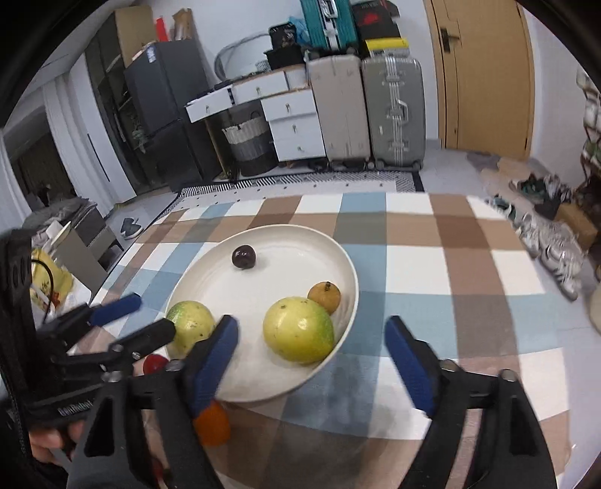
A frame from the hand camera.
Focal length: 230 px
Q1. Is it accurate to tell a viewer of this photo that the green fruit located at <190, 327> sits on the right side of the yellow fruit located at <298, 330>?
A: yes
B: no
A1. B

Q2. Which of the two gets the larger horizontal pixel coordinate, the yellow fruit located at <298, 330> or the green fruit located at <190, 327>?
A: the green fruit
B: the yellow fruit
A2. B

